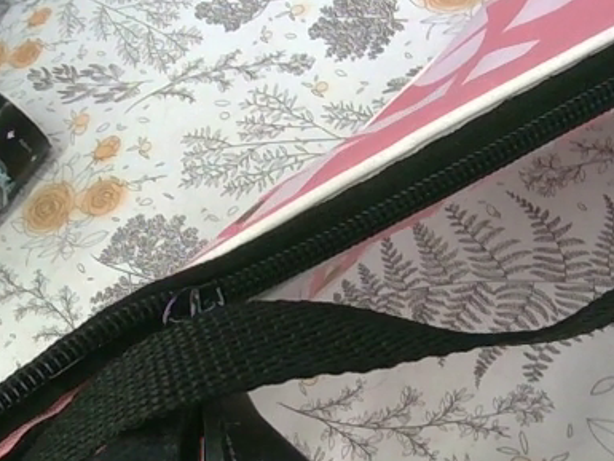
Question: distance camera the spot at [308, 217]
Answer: 12.9 cm

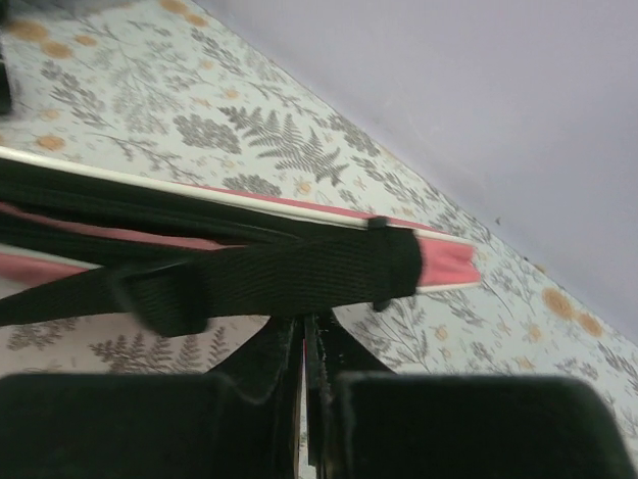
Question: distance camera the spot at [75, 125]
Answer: 39.3 cm

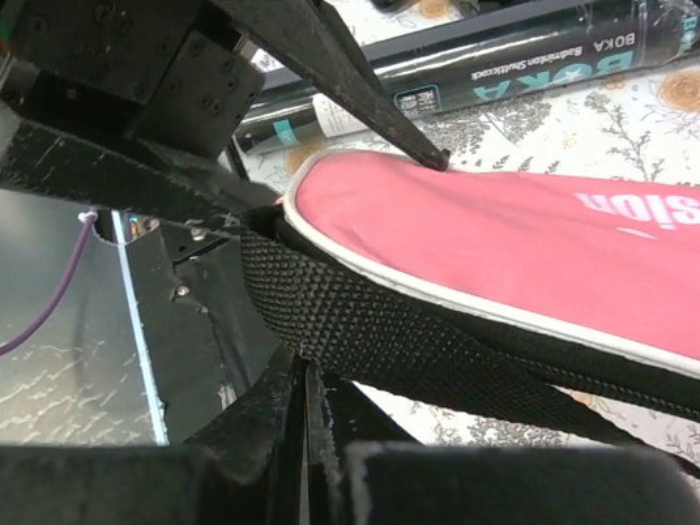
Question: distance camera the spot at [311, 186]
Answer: 16.0 cm

